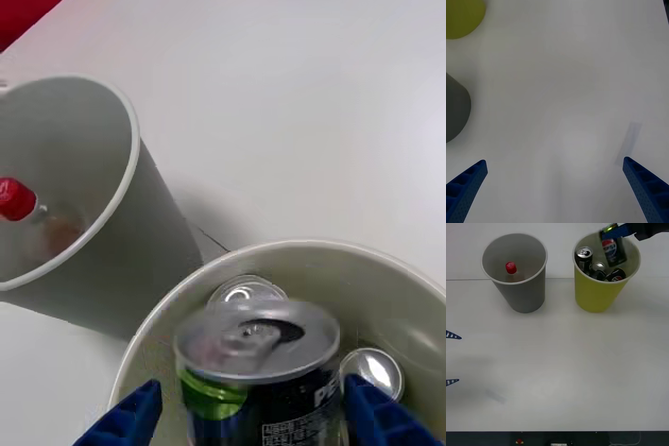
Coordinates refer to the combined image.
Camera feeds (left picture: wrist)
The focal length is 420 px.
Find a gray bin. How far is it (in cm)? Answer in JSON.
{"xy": [106, 247], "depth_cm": 30.8}
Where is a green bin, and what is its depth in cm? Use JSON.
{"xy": [426, 289], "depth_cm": 22.6}
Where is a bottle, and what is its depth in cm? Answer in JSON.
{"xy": [16, 199], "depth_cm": 34.5}
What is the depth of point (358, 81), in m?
0.581
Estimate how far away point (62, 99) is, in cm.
38.7
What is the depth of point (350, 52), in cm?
60.6
